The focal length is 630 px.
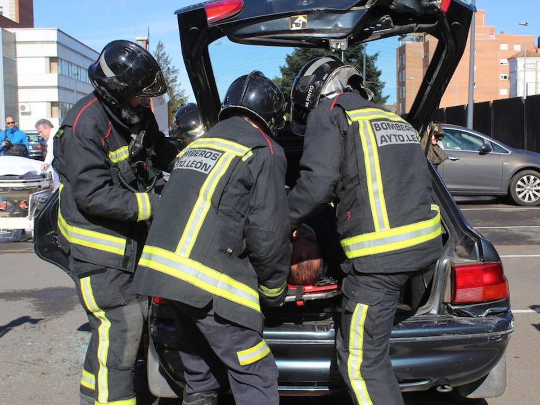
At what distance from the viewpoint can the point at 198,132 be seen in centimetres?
476

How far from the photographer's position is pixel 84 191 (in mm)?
3098

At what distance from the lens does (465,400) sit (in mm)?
3955

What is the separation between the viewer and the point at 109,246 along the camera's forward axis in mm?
3243

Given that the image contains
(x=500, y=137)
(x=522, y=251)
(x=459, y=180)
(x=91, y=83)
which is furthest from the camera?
(x=500, y=137)

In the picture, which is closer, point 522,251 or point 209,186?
point 209,186

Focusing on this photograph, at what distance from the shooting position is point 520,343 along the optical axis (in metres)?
4.95

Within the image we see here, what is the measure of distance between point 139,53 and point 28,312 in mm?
3502

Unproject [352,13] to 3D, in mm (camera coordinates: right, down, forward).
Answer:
(442, -1019, 3396)

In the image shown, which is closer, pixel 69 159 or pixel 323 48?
pixel 69 159

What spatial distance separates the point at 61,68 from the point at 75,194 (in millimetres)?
60083

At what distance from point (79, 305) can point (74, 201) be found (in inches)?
124

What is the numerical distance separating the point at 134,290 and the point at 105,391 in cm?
67

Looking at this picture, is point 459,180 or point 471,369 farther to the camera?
point 459,180

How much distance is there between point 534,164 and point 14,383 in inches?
446

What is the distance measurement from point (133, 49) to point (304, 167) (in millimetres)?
1129

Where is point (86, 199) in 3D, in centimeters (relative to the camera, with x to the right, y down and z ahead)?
(-91, -2, 310)

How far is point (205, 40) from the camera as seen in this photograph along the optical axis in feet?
12.1

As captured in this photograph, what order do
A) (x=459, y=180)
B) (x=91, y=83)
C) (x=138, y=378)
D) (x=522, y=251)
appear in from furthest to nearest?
(x=459, y=180), (x=522, y=251), (x=138, y=378), (x=91, y=83)

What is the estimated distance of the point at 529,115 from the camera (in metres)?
19.2

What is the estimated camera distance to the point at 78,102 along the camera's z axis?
3506 millimetres

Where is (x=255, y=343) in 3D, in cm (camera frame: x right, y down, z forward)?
(-6, 64, 287)

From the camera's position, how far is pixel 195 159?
286cm
